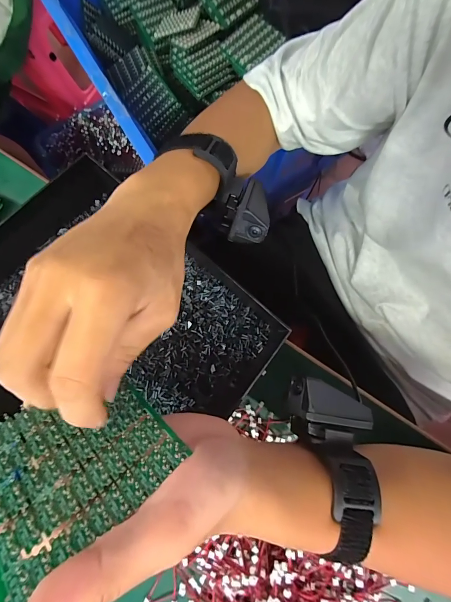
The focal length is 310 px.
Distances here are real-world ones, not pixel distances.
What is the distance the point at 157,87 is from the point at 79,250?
1.619ft

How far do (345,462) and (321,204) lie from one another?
38.2cm

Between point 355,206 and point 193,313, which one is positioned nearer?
point 193,313

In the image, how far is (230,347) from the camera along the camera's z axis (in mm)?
295

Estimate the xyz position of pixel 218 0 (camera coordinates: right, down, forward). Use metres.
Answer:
(-0.013, -0.536, 0.462)

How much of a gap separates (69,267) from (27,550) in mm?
114

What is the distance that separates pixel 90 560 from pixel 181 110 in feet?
1.871

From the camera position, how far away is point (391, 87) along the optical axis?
0.658 feet

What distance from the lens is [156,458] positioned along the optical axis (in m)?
0.177

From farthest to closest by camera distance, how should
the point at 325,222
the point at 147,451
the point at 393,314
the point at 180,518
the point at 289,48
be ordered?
the point at 325,222 > the point at 393,314 > the point at 289,48 > the point at 147,451 > the point at 180,518

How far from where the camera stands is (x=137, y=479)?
0.169 meters

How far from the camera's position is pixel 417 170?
250 millimetres

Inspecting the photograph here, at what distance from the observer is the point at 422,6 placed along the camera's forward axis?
0.530ft

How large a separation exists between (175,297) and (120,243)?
4.4cm

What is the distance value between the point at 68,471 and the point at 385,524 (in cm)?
18.6

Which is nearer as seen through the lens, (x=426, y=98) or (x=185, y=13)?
(x=426, y=98)

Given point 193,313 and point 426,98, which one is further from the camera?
point 193,313

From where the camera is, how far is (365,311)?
1.406ft

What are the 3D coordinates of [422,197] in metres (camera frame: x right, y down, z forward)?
(0.181, -0.097, 0.261)

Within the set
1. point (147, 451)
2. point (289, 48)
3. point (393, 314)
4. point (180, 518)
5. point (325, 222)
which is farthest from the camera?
point (325, 222)

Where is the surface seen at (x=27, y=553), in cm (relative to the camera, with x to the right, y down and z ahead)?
(-7.8, 9.7, 14.9)

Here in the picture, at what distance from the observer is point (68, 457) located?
0.177 metres

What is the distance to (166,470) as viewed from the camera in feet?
0.565
